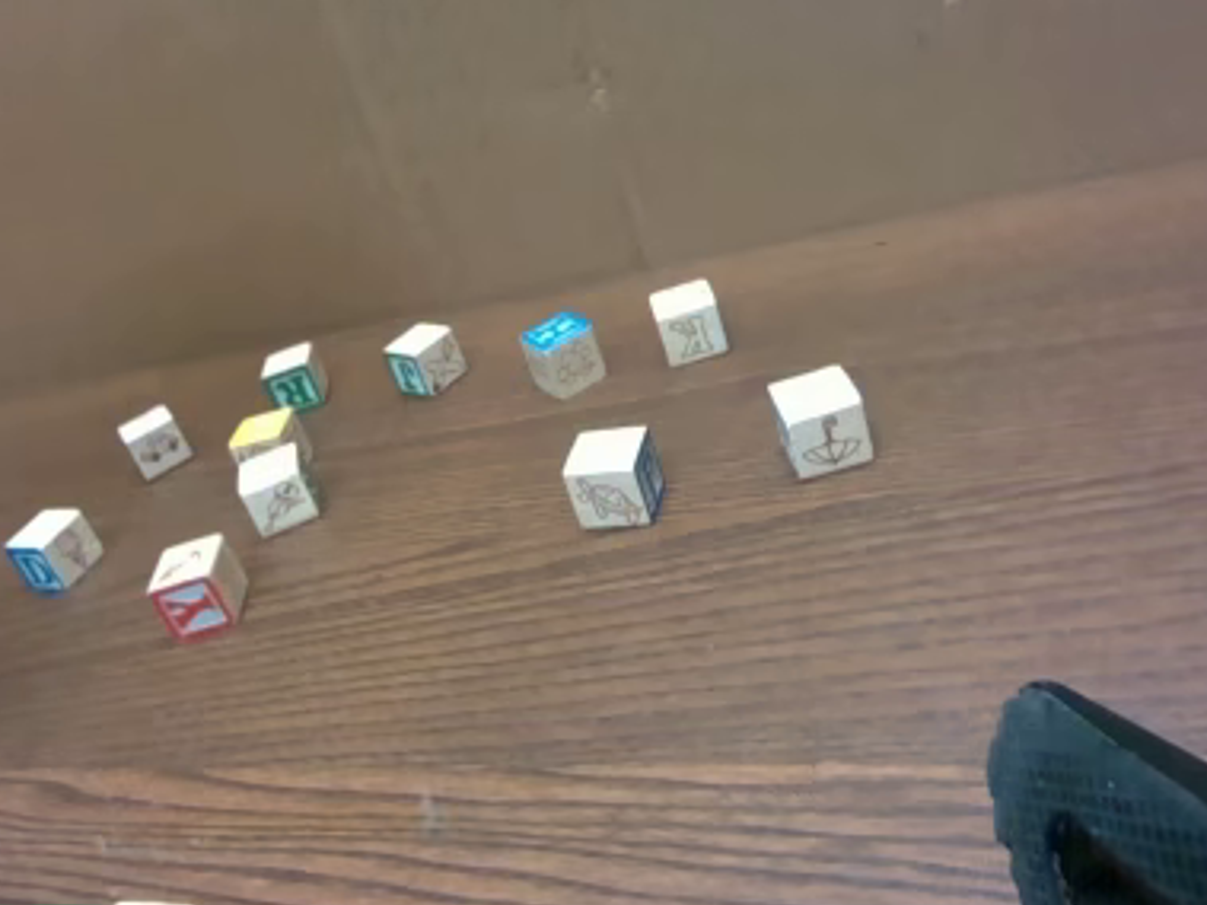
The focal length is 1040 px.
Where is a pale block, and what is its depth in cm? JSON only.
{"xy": [816, 403], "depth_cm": 39.5}
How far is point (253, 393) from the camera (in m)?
0.684
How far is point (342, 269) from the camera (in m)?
0.712
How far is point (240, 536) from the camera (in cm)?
52.1
